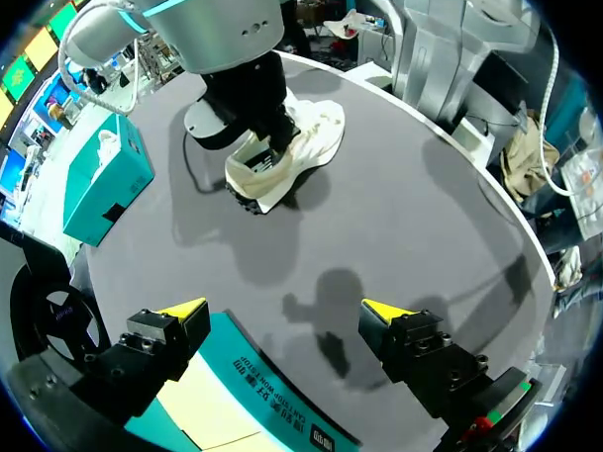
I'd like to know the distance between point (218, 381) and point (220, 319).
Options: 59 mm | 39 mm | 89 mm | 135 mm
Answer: 135 mm
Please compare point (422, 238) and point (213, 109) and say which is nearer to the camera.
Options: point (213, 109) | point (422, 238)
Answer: point (213, 109)
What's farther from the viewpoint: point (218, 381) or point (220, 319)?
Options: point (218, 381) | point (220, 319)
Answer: point (220, 319)
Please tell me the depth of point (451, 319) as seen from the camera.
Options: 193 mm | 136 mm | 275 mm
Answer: 275 mm
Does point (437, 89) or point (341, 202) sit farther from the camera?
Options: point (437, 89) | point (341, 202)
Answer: point (437, 89)
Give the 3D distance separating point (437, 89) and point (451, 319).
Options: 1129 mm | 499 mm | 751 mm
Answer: 751 mm
